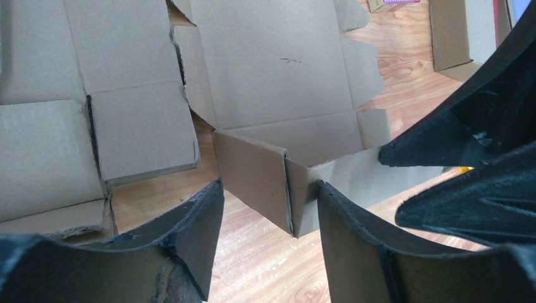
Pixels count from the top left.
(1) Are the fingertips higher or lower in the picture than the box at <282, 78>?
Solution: lower
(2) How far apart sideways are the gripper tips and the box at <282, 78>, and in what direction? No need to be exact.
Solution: right: 1 centimeter
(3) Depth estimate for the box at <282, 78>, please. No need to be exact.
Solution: 27 centimeters
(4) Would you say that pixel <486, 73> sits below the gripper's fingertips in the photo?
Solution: no
